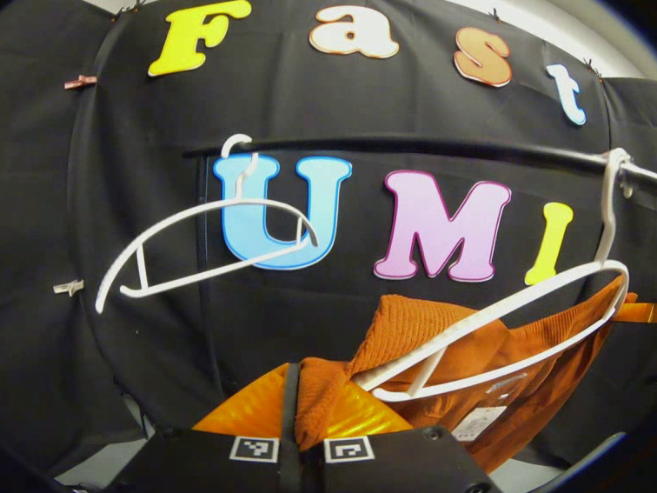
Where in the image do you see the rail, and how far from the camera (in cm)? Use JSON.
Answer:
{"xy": [442, 150], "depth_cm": 18.3}

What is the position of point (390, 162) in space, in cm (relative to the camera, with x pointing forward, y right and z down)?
(62.4, 15.2, -22.6)

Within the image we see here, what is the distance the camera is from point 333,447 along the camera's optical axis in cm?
6.4

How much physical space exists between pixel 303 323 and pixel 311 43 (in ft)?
2.819

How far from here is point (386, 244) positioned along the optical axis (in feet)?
2.218

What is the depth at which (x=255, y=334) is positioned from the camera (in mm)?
741

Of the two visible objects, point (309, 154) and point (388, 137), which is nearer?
point (388, 137)

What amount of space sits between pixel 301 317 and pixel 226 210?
1.226ft

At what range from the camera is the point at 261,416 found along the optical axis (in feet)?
0.283

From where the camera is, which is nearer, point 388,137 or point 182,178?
point 388,137

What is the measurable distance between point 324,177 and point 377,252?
0.243 m

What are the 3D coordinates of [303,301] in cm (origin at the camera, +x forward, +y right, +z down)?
(70.9, -6.3, 16.3)

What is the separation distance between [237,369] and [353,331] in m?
0.409

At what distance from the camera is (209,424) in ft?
0.246

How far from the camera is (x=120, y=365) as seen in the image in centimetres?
75.0

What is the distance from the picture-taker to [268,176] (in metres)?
0.625

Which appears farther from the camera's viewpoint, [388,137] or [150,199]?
[150,199]

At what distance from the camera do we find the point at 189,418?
84.3 centimetres
